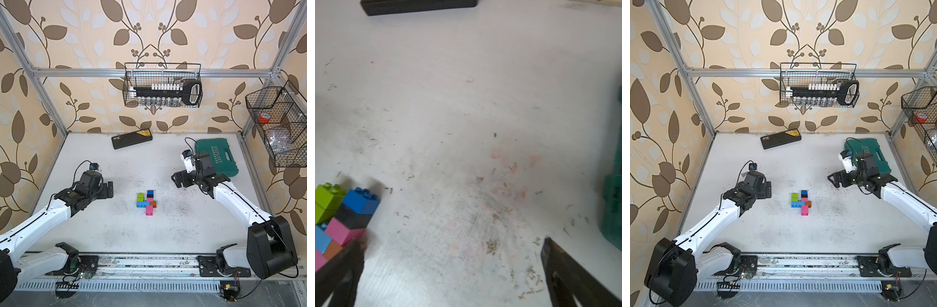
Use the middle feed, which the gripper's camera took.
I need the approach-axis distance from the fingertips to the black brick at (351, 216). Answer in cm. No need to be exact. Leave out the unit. 10
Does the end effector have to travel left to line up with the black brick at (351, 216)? Yes.
